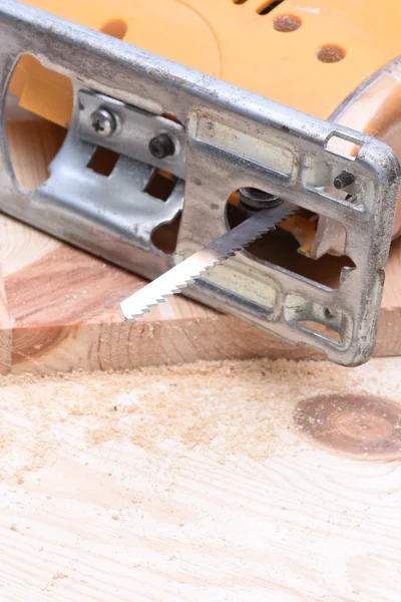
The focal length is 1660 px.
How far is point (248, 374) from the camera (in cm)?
55.3
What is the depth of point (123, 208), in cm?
56.8
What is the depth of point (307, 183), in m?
0.505
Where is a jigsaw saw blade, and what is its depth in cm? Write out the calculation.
Location: (205, 261)
Endpoints: (122, 313), (293, 205)
Span in pixels = sqrt((293 - 122)^2 + (313 - 205)^2) = 202 px
Real span: about 6.3 cm
Depth = focal length * real span / span in pixels = 1660 * 6.3 / 202 = 51.8 cm
